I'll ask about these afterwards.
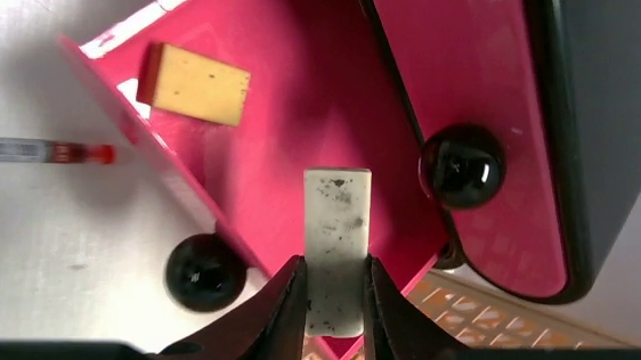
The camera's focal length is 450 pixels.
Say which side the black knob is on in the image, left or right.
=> right
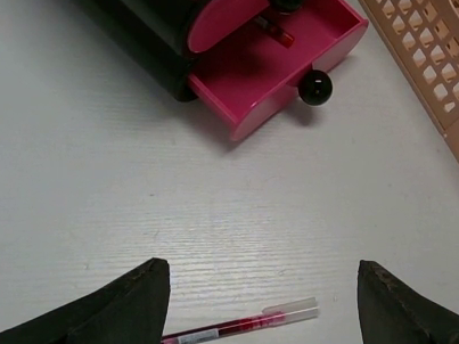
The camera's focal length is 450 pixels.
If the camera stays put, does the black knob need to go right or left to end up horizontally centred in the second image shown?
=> left
